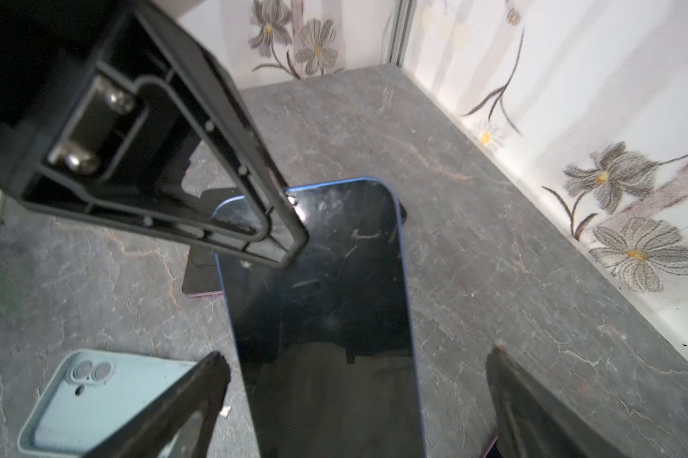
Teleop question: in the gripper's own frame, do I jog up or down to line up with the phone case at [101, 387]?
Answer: down
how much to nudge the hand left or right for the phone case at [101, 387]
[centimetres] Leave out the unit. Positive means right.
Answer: -24.0
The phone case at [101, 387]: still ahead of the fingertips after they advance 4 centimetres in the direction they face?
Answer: yes
